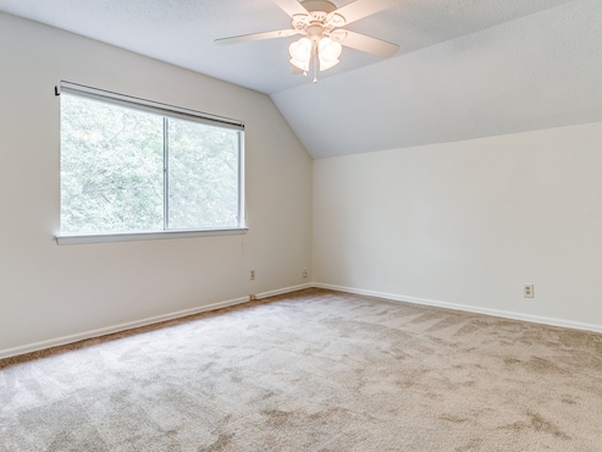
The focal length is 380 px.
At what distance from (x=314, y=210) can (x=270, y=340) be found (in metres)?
2.47

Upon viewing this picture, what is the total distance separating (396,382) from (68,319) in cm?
249

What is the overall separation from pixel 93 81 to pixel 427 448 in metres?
3.40

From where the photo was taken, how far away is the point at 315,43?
7.54ft

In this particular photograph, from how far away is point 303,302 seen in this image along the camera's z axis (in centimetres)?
424

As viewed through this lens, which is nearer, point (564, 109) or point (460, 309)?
point (564, 109)

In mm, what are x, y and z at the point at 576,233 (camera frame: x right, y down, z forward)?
(2382, 68, 3242)

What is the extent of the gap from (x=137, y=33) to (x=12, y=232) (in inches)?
68.1

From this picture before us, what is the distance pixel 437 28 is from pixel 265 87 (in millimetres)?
1994

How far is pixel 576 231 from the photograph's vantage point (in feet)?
10.6

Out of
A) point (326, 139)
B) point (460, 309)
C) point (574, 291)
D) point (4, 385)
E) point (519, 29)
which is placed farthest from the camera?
point (326, 139)

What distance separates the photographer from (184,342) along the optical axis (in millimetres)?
2952

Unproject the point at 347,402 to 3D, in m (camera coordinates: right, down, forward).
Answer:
(0.25, 0.93, 2.00)

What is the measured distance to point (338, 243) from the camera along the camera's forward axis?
194 inches

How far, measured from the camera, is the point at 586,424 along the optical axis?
176 cm

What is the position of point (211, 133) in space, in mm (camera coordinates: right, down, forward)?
(-937, -971, 4000)

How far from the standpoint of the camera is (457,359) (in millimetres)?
2565

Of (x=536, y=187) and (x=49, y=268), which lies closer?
(x=49, y=268)

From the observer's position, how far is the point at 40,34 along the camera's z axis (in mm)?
2811

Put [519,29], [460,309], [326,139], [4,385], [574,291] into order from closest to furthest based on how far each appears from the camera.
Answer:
[4,385], [519,29], [574,291], [460,309], [326,139]

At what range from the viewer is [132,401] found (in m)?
2.04

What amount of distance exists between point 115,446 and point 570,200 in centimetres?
372
